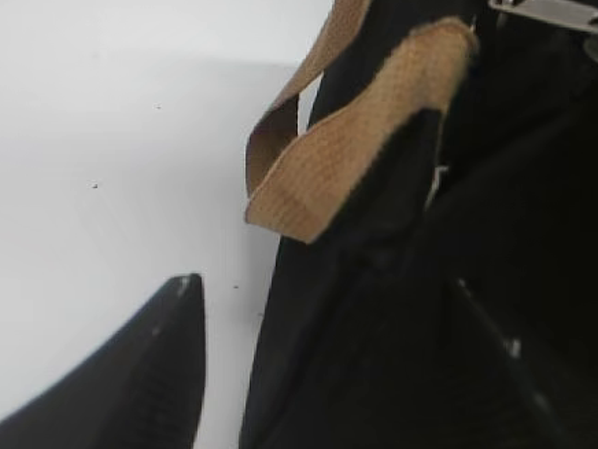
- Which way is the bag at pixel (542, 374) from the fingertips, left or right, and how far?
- Around 27 millimeters right.
